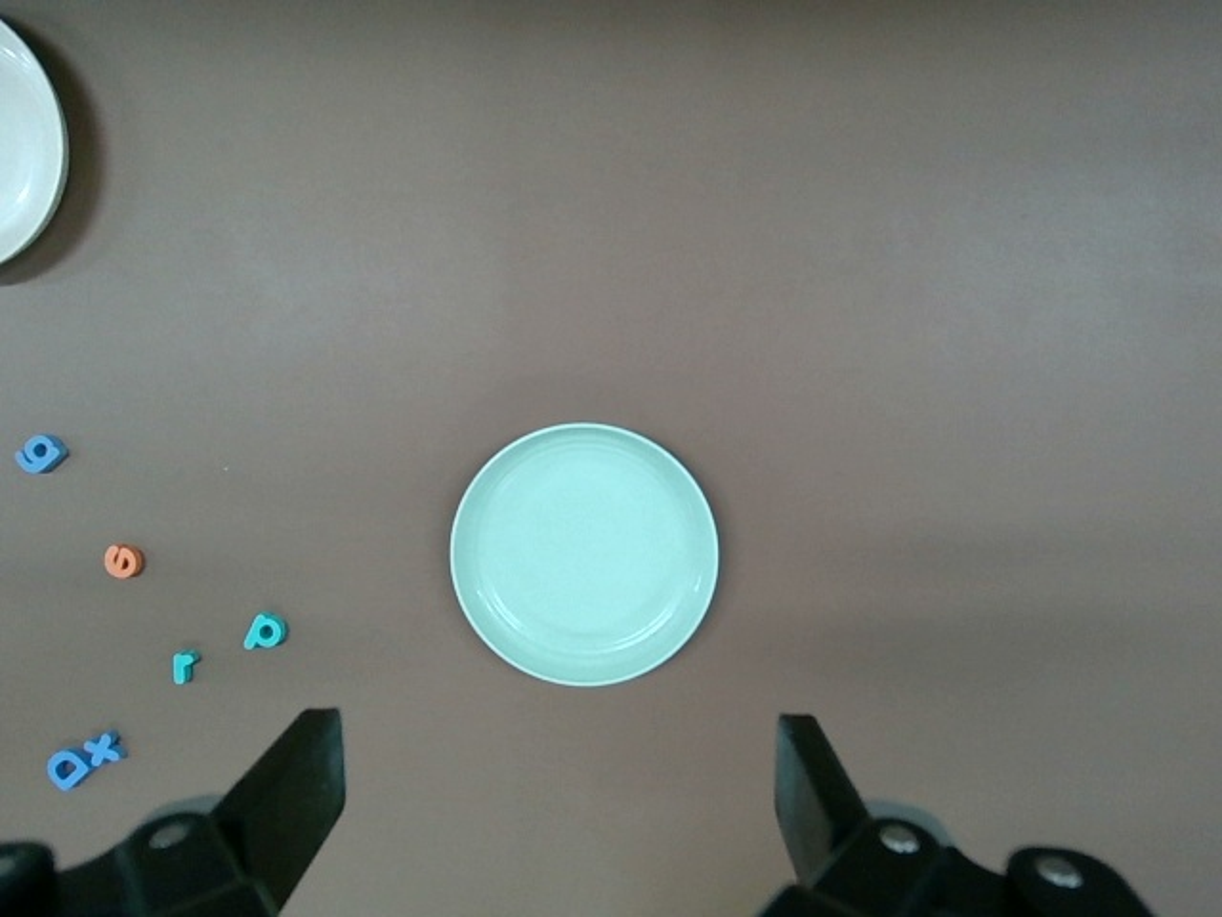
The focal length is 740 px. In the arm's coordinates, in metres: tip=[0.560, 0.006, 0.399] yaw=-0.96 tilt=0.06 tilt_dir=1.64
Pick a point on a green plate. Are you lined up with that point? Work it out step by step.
Green plate: at (583, 539)
Where the gripper would land: (621, 495)
Gap right in the picture ≈ -0.029 m
Gap up in the picture ≈ -0.034 m
Picture right, in the arm's axes = (cos(yaw), sin(yaw)) = (cos(-0.96), sin(-0.96)) = (0.574, -0.819)
Picture up, in the arm's axes = (-sin(yaw), cos(yaw)) = (0.819, 0.574)
Move = gap right · picture right + gap up · picture up = -0.029 · (0.574, -0.819) + (-0.034) · (0.819, 0.574) = (-0.044, 0.004) m
Target = tip + move = (0.560, 0.006) + (-0.044, 0.004) = (0.516, 0.010) m
Distance to move = √((-0.044)² + 0.004²) = 0.044 m
Lined up (within 0.02 m)? 0.044 ≥ 0.02, so no
